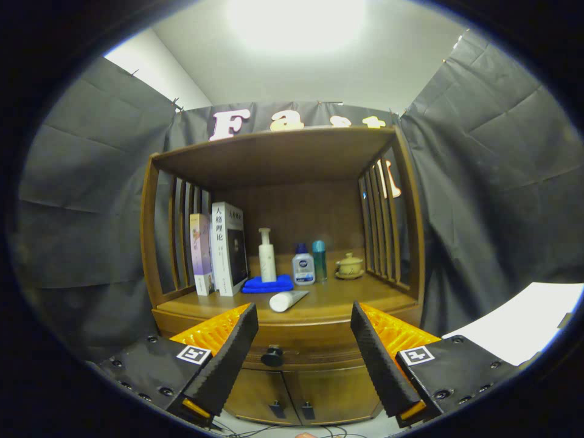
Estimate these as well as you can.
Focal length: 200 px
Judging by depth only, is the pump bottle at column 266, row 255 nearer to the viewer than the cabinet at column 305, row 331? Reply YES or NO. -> NO
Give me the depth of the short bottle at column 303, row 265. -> about 21.3 in
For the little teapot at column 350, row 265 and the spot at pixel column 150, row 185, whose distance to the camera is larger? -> the little teapot at column 350, row 265
